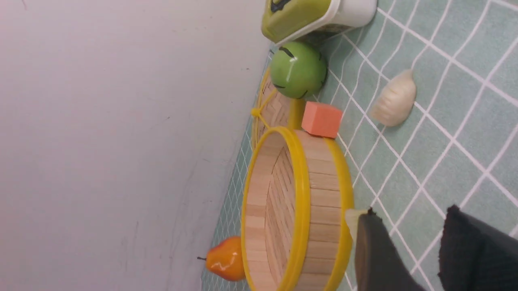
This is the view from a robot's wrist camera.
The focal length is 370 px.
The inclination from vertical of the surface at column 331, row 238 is 0°.
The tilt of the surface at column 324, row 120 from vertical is 2°.
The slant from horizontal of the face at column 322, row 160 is 88°.
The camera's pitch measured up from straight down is 72°.
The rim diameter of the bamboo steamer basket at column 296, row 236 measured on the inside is 21.8 centimetres.
